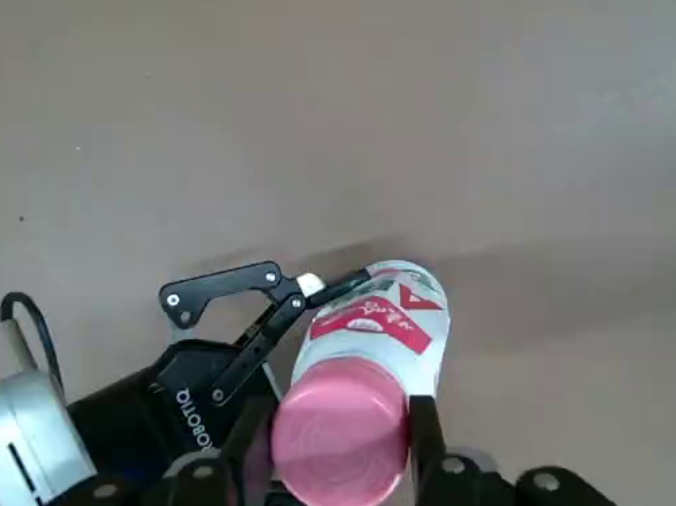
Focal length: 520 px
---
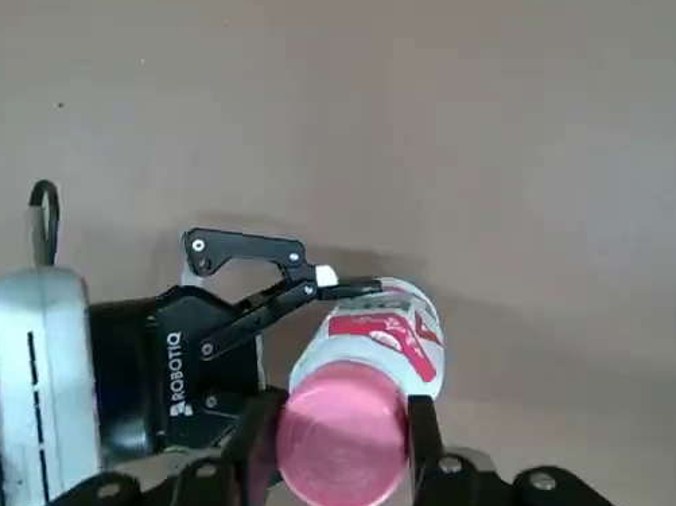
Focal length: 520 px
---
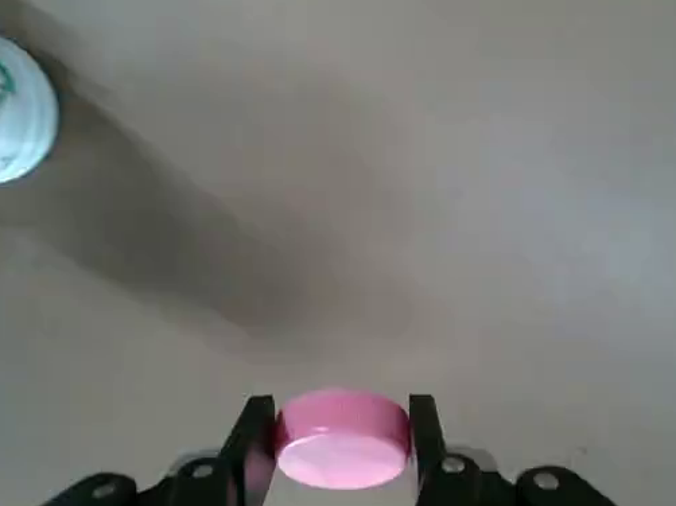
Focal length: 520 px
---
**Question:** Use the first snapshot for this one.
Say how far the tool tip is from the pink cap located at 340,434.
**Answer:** 0.7 inches

